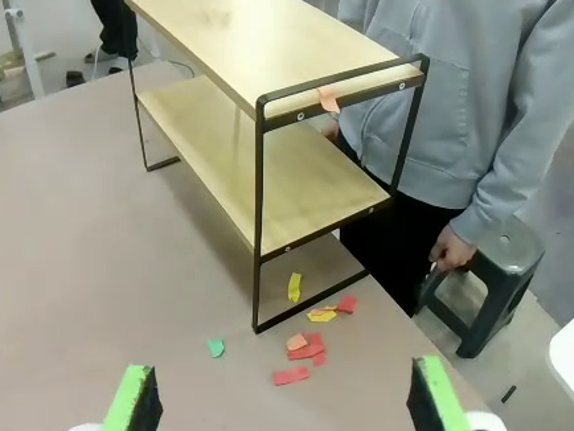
closest to cam between the spot at (298,106) and the stool near (490,283)? the spot at (298,106)
closest to cam between the spot at (236,212) and the spot at (73,0)? the spot at (236,212)
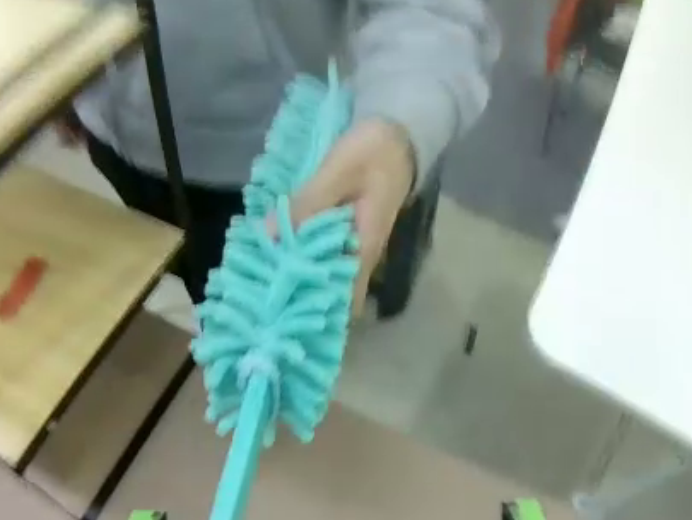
closest to cam between the duster near (275,324) and the spot at (569,79)? the duster near (275,324)
closest to cam between the spot at (359,76) and the spot at (658,82)? the spot at (359,76)
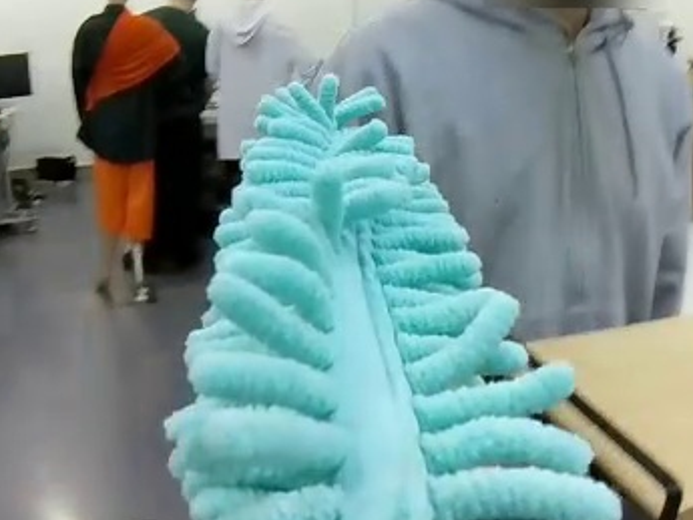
closest to cam between the spot at (85,348) and the spot at (515,43)? the spot at (515,43)
closest to cam between the spot at (161,368) and the spot at (615,189)? the spot at (615,189)
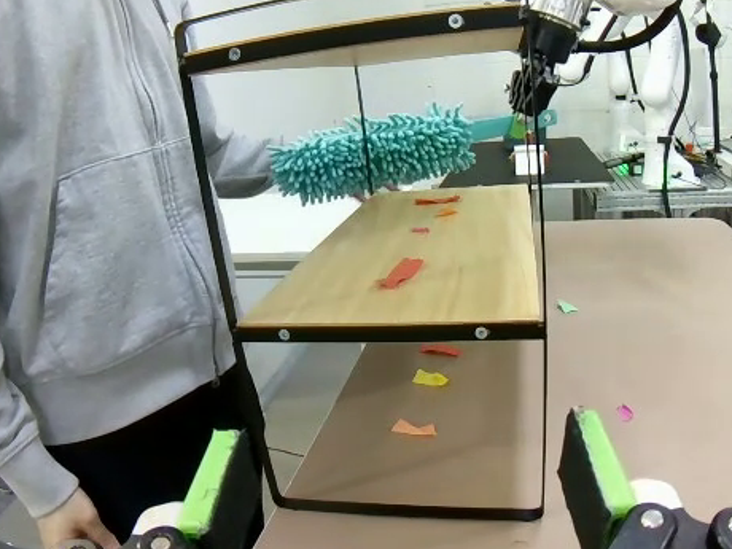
closest to cam between the spot at (642,540) and the shelf near (490,253)? the spot at (642,540)
closest to cam between the spot at (664,387) and the spot at (8,447)? the spot at (8,447)
